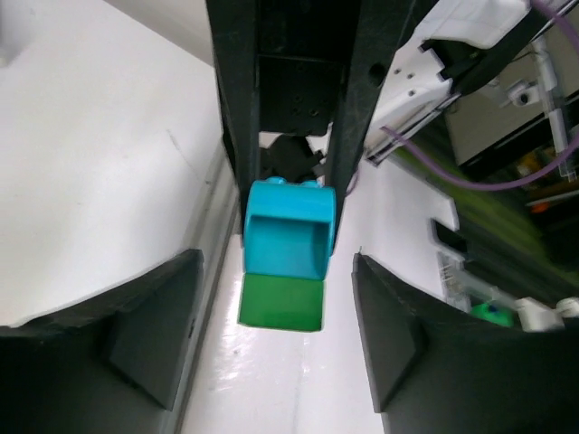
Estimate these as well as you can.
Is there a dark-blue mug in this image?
No.
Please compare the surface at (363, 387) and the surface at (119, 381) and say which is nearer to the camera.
Going with the surface at (119, 381).
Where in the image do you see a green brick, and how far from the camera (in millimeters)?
(281, 303), 133mm
